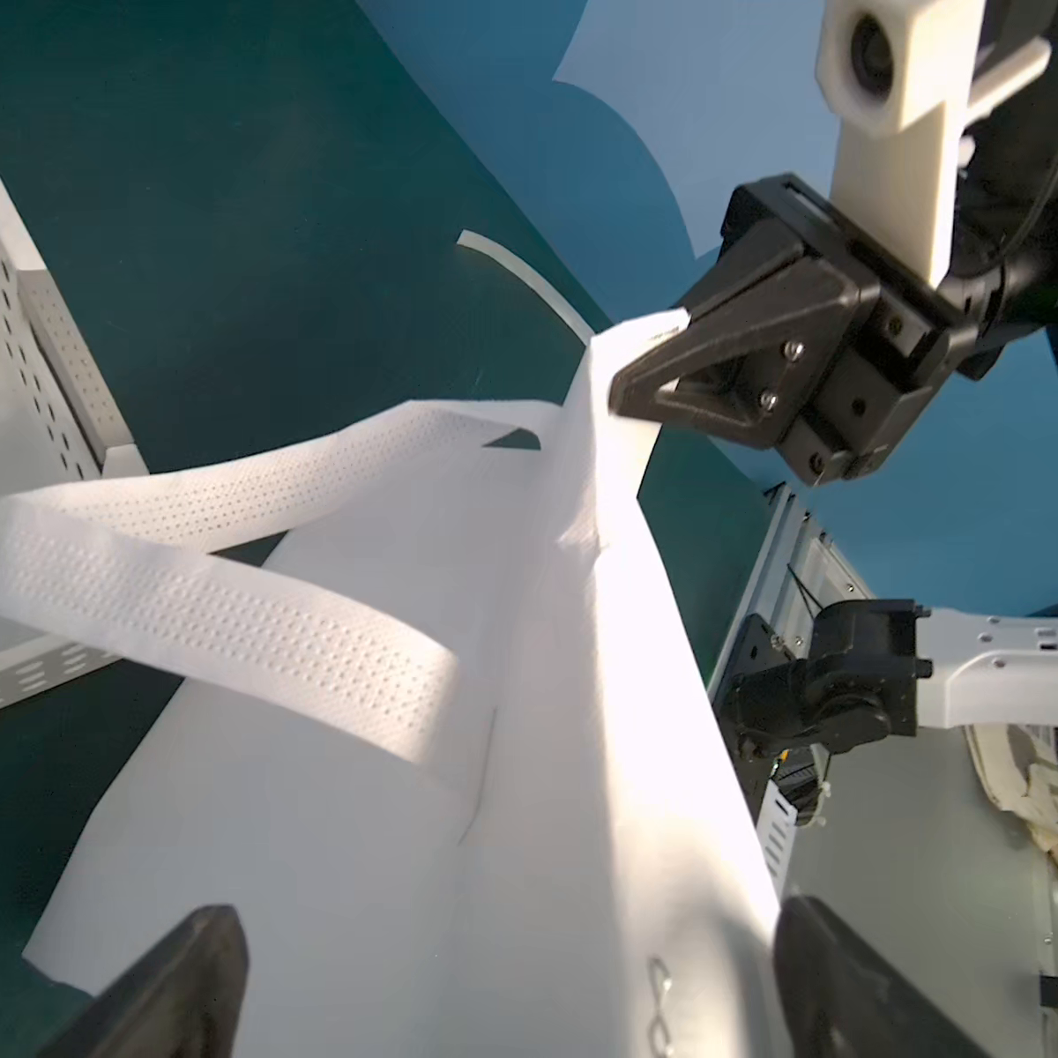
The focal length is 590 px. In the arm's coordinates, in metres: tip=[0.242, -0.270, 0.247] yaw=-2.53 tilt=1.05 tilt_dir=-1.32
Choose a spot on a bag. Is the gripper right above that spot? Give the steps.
Bag: at (427, 769)
Where the gripper would land: (247, 896)
Gap right in the image ~ -0.004 m
Gap up in the image ~ 0.022 m
Image right, in the arm's axes = (cos(yaw), sin(yaw)) = (cos(-2.53), sin(-2.53)) = (-0.819, -0.574)
Image up, in the arm's axes = (-sin(yaw), cos(yaw)) = (0.574, -0.819)
Move = gap right * image right + gap up * image up = -0.004 * (-0.819, -0.574) + 0.022 * (0.574, -0.819) = (0.016, -0.016) m
Target = tip + move = (0.242, -0.270) + (0.016, -0.016) = (0.258, -0.286) m
Distance to move = sqrt(0.016**2 + (-0.016)**2) = 0.023 m
Lined up (within 0.02 m)? 0.023 >= 0.02, so no
